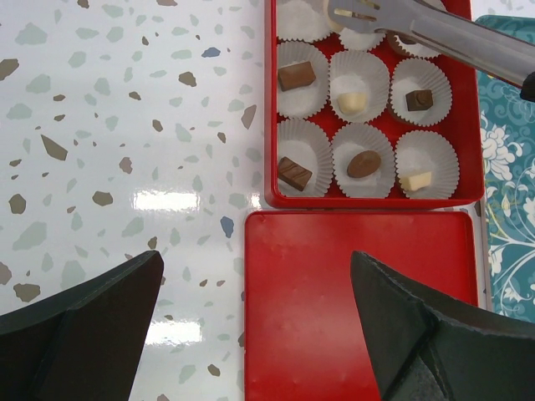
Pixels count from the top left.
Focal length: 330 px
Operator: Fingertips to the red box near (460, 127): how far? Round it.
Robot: About 0.29 meters.
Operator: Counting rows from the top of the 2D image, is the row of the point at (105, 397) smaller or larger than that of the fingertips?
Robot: Larger.
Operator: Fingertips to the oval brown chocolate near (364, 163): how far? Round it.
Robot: About 0.22 meters.
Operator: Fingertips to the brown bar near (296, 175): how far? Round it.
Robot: About 0.18 meters.
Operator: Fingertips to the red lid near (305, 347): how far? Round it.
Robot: About 0.22 meters.
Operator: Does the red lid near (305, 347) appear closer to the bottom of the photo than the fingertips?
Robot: Yes.
